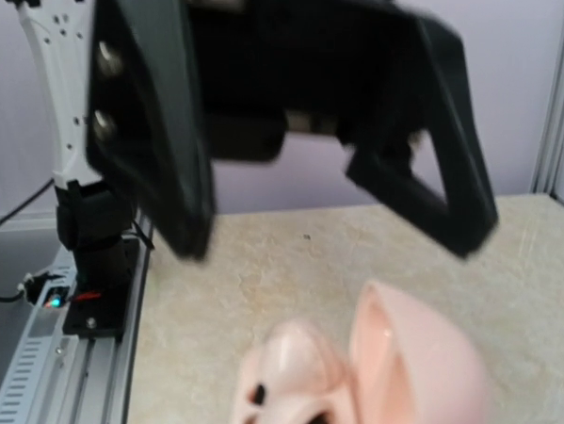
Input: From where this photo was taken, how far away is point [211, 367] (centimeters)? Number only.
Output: 46.4
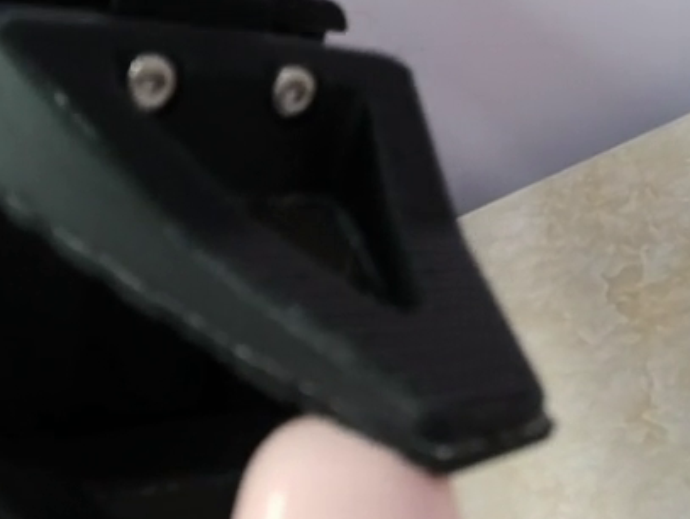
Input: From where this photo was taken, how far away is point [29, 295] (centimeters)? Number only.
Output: 12.5
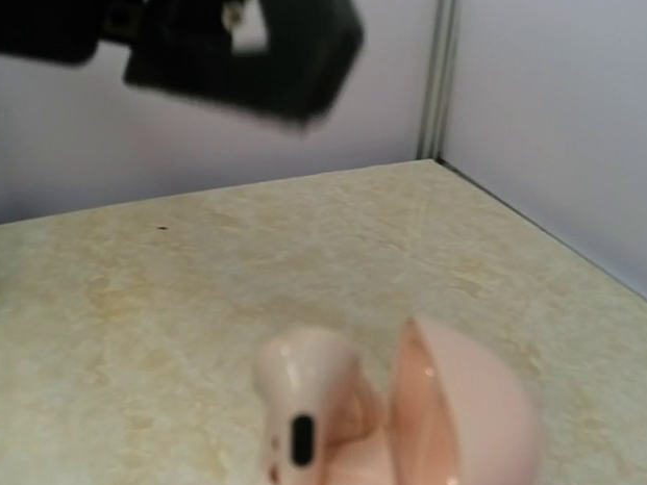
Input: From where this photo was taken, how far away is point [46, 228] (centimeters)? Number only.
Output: 63.2
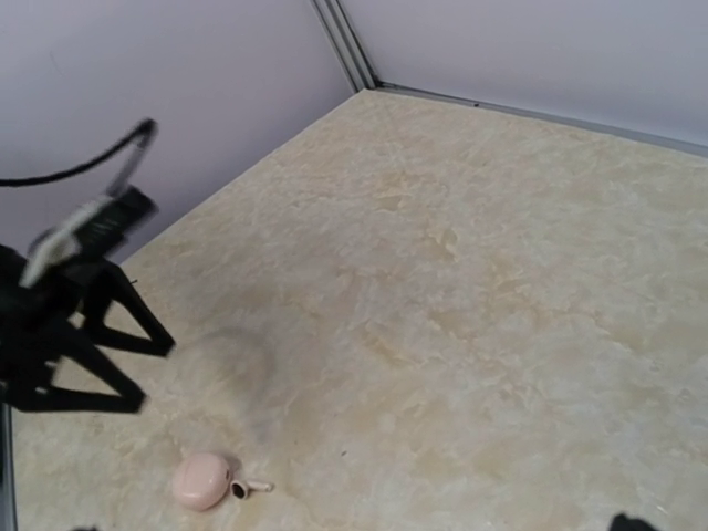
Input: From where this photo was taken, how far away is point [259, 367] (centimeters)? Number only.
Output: 50.5
